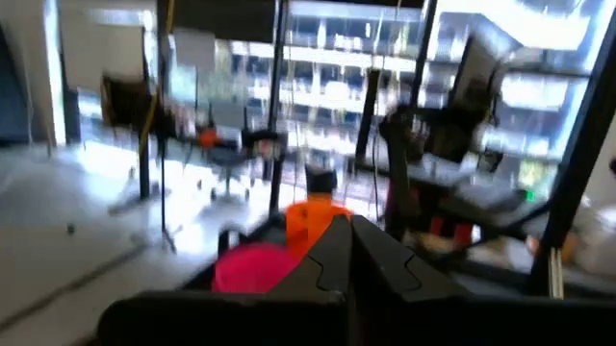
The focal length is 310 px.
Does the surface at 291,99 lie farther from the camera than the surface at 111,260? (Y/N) Y.
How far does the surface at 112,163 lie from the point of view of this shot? 3.79 m.
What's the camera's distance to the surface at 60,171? 3.41 m.
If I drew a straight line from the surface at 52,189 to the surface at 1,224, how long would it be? 0.71 m.
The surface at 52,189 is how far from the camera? 2.95 m.
